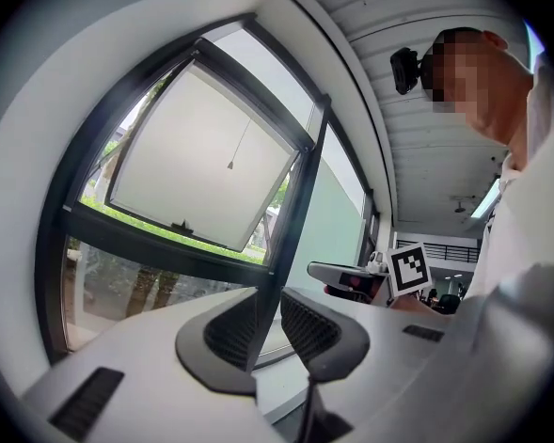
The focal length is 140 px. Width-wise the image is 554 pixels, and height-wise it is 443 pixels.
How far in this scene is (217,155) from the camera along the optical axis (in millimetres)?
655

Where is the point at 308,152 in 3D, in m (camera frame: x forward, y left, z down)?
(0.836, -0.198, -0.432)

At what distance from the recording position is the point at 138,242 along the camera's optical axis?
1.005 ft

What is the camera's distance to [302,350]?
0.076 metres

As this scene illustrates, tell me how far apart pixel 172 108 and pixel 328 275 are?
33.56 inches

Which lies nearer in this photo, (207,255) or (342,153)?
(207,255)

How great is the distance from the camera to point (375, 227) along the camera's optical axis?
8.574 feet

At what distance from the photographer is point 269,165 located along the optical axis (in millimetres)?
846

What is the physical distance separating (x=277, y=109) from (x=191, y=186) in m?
0.594

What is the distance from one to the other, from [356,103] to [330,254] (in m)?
1.431

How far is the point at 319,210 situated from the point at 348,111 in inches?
40.13

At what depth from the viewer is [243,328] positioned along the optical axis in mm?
80

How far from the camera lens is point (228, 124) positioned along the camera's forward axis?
0.624 meters

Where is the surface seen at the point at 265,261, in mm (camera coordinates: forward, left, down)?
(766, 61, 219)

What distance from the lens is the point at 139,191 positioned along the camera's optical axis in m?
0.490

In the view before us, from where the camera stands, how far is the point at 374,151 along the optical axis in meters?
1.423

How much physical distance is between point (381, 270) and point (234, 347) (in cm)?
21.6

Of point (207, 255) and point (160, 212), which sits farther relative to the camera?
point (160, 212)

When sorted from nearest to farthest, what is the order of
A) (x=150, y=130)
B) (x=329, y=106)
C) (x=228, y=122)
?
(x=150, y=130)
(x=228, y=122)
(x=329, y=106)

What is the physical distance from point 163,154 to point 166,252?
466mm

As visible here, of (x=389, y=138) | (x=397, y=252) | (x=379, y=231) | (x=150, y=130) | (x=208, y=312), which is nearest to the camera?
(x=208, y=312)

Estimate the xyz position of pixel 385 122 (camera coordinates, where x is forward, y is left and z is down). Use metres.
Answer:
(1.193, -1.228, -1.098)
